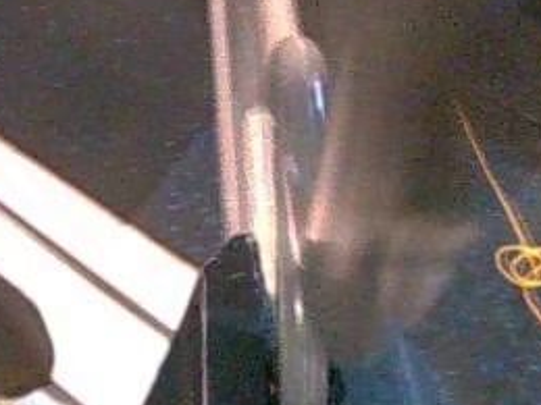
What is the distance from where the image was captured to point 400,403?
77mm

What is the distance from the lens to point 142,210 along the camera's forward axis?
99.6cm

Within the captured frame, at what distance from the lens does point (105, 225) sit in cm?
98.1

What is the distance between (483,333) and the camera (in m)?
0.985

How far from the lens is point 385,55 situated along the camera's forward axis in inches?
2.64

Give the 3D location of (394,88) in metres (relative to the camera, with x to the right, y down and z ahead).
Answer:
(0.010, -0.009, 0.068)

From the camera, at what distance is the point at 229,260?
3.78 inches

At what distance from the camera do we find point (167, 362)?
8.4cm

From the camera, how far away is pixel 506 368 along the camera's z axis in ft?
3.181

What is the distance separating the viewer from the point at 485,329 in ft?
3.241
